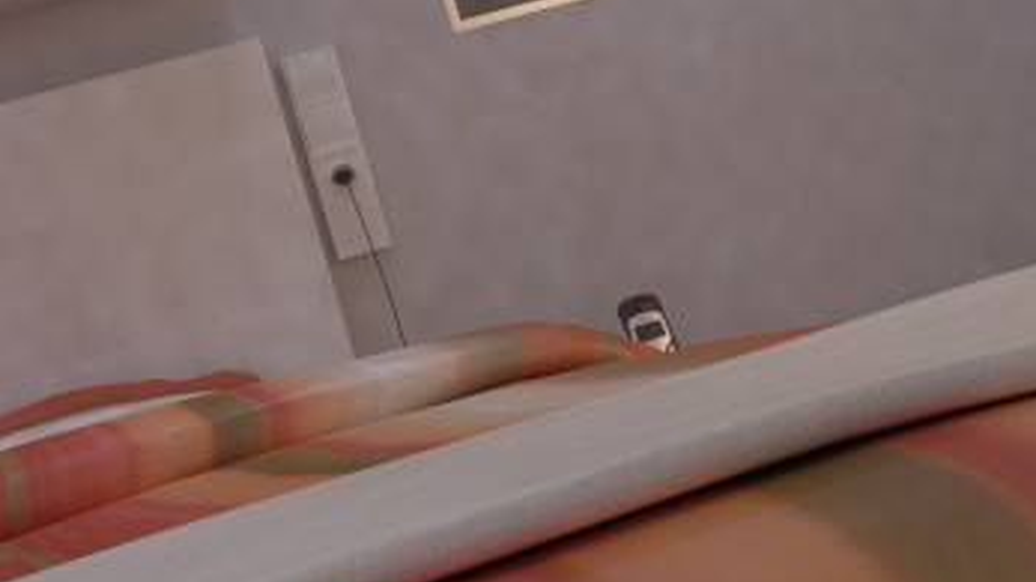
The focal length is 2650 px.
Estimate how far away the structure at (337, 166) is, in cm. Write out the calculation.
Endpoints: (304, 52), (365, 254)
Actual span ≈ 29.0 cm
Span in the image = sqrt((365 - 304)^2 + (254 - 52)^2) = 211 px
Depth = focal length * actual span / span in the image = 2650 * 29.0 / 211 = 364.2 cm
